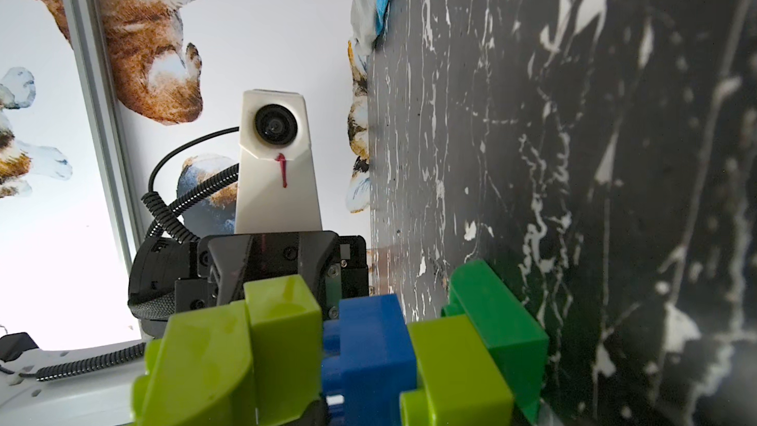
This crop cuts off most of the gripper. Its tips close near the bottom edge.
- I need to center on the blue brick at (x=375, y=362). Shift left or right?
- It's left for the blue brick at (x=375, y=362).
